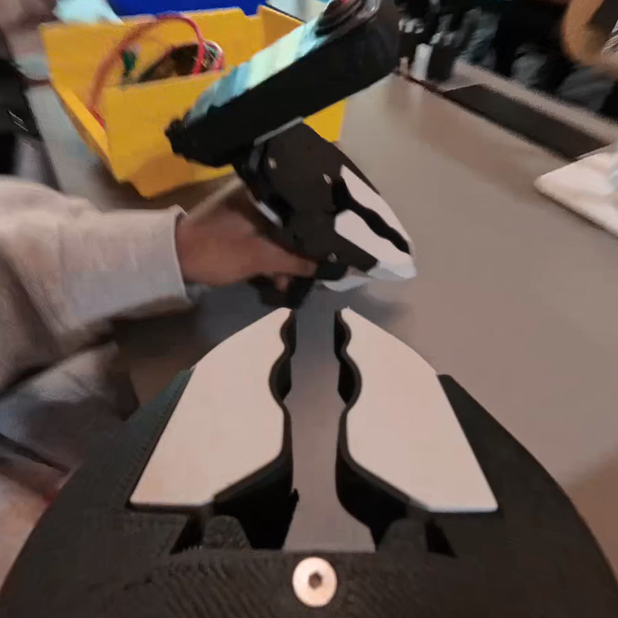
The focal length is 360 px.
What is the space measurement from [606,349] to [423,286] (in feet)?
0.491

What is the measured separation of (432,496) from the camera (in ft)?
0.207

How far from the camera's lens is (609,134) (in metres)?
0.551

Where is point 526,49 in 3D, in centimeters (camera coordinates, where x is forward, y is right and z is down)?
(203.4, 119.0, -139.4)

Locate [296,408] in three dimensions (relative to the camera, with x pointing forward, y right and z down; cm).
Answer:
(23.5, -0.8, 6.8)

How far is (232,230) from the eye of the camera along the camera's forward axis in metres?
0.236

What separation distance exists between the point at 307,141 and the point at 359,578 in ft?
0.779

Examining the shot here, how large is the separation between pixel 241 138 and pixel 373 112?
451 mm

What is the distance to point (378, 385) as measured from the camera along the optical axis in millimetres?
91

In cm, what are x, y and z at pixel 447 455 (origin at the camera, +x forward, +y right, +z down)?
(7.1, 2.9, 3.1)

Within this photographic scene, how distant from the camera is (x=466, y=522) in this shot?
59 millimetres

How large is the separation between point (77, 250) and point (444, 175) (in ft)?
1.325

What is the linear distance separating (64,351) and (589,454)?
350 mm

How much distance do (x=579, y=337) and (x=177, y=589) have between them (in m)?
0.336

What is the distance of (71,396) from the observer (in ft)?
1.028

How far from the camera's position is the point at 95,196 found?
39.1cm

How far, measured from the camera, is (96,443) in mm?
284

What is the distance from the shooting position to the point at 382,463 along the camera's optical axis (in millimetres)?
70
